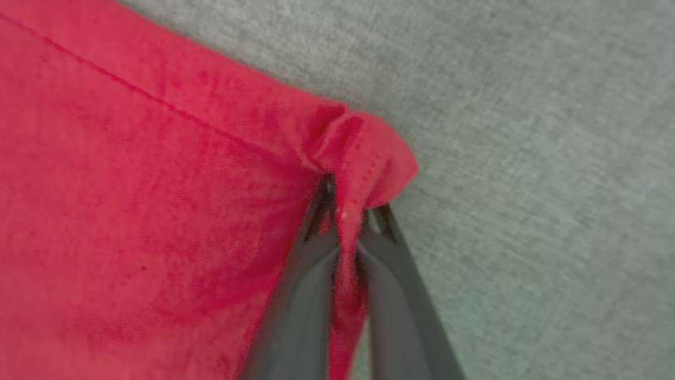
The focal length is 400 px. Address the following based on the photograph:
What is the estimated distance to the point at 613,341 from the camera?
0.347ft

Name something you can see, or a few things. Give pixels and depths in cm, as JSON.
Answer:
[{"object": "garment", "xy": [69, 196], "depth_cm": 9.1}]

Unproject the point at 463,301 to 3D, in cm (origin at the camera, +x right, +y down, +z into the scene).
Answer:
(3.1, 2.8, 10.1)

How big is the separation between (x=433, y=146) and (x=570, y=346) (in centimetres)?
6.7

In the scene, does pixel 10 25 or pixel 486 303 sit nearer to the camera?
pixel 10 25

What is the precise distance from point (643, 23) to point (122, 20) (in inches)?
4.40

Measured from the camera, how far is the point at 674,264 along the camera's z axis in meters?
0.099

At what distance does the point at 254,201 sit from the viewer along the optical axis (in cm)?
9.2

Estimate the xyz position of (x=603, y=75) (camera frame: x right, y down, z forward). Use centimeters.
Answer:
(5.9, -2.5, 8.5)

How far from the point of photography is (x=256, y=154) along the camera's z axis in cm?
8.8

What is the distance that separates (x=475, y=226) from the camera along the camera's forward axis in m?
0.095

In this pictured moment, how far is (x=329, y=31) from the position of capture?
81 mm

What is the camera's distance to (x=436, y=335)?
63 millimetres

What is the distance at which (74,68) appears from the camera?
0.082m

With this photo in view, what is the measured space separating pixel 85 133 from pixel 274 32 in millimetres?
47

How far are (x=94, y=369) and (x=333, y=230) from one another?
7.6cm
